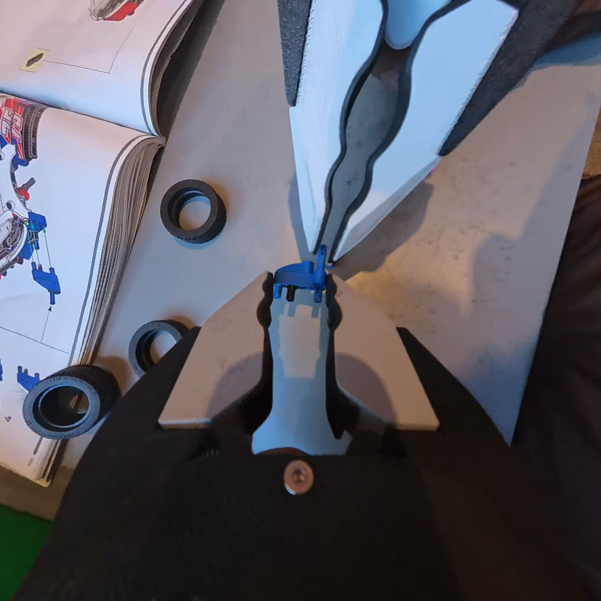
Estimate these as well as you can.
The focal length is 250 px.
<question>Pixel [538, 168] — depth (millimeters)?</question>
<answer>Pixel [538, 168] sits about 169 mm away.</answer>
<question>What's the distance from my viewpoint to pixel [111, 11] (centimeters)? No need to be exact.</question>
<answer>Looks like 18 cm.</answer>
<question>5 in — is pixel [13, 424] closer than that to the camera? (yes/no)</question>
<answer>No.</answer>
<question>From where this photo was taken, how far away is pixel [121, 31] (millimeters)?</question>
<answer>The camera is 174 mm from pixel [121, 31].</answer>
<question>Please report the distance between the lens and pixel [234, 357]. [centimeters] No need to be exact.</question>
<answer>Somewhere near 8 cm.</answer>
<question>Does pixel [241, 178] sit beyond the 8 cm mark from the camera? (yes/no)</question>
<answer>Yes.</answer>
